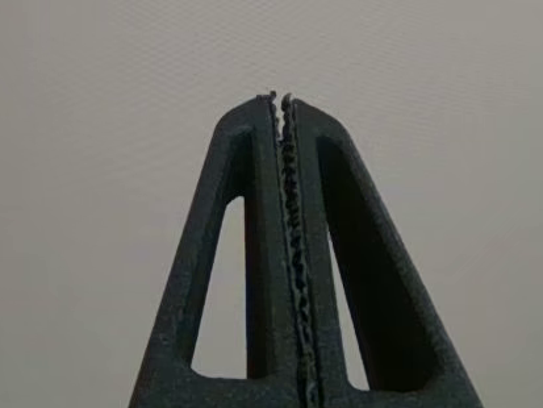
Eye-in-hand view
How far does point (0, 208) lie from the point of view of this shot, in millimeters?
522
i need the depth for point (527, 227)
(in millimeters)
561
What's the camera's distance to point (374, 90), in millimeters?
481
Give the 3D distance separating point (112, 127) and point (0, 208). (in millimeters)
98
If I drew a straight line from point (21, 48) to point (374, 90), how long would it be, in millimeters?
196
Order point (325, 19) and point (519, 178) by distance to the camera: which is closest?
point (325, 19)
how far between point (519, 178) and point (527, 227)
(in millimeters)
44
